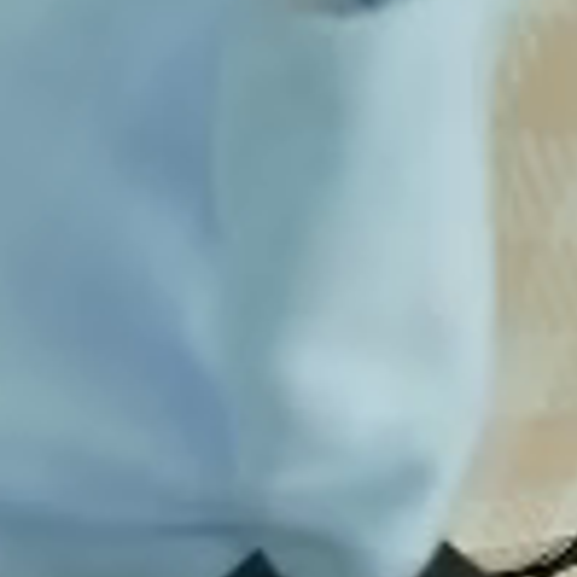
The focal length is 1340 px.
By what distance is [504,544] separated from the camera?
0.541 m

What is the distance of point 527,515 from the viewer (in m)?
0.540

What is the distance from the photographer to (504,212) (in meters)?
0.439

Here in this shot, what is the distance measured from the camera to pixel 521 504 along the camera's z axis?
533mm

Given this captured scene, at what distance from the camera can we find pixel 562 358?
19.61 inches

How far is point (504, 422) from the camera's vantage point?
1.635 feet

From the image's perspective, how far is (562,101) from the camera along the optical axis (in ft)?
1.396

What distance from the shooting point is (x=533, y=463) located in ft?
1.719
